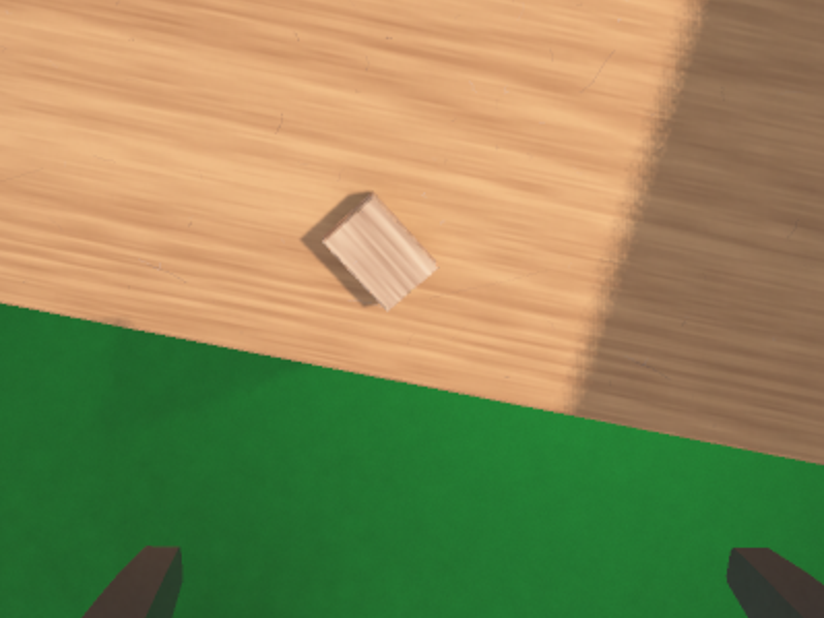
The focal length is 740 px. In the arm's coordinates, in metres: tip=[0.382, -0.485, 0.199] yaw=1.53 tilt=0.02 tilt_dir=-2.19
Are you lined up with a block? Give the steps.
Block: at (381, 251)
Going straight down, the gripper lands at: (402, 267)
Offset right in the picture ≈ -0.009 m
Offset up in the picture ≈ 0.008 m
Picture right, in the arm's axes = (cos(yaw), sin(yaw)) = (cos(1.53), sin(1.53)) = (0.041, 0.999)
Picture up, in the arm's axes = (-sin(yaw), cos(yaw)) = (-0.999, 0.041)
Move = offset right × picture right + offset up × picture up = -0.009 × (0.041, 0.999) + 0.008 × (-0.999, 0.041) = (-0.008, -0.009) m
New position = tip + move = (0.382, -0.485) + (-0.008, -0.009) = (0.374, -0.494) m
Length of the move = √((-0.008)² + (-0.009)²) = 0.012 m
Lined up (within 0.02 m)? 0.012 < 0.02, so yes
